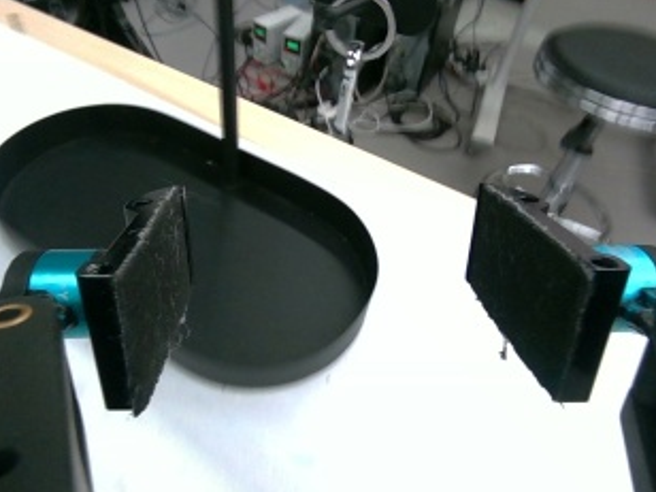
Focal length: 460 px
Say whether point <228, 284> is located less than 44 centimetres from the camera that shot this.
yes
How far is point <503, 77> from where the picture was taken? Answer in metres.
~1.72 metres
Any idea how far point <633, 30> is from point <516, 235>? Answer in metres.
~1.15 metres
